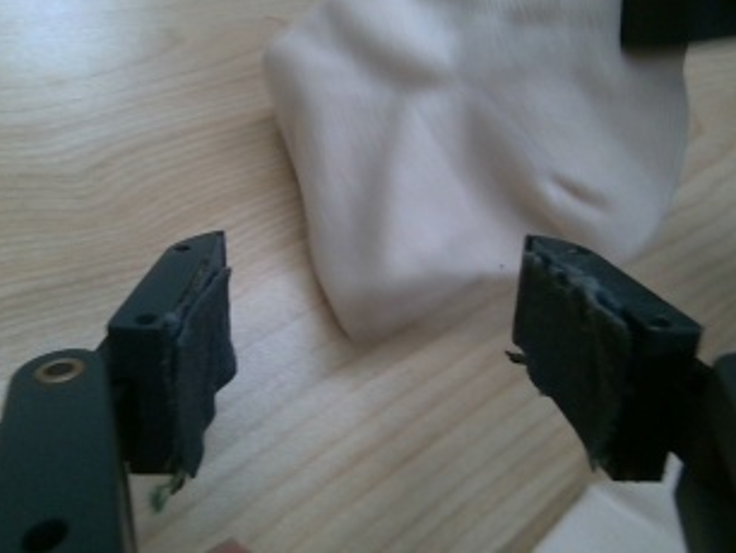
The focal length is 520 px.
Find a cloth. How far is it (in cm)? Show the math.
Location: (479, 126)
Opposite edges: (298, 175), (680, 77)
Size in the image = √((680 − 298)² + (175 − 77)²) = 394 px
Physical size ≈ 9.2 cm
Distance = focal length × physical size ÷ size in the image = 520 × 9.2 ÷ 394 = 12.1 cm
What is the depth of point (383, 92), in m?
0.133
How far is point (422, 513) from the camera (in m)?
0.118
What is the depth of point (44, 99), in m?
0.143
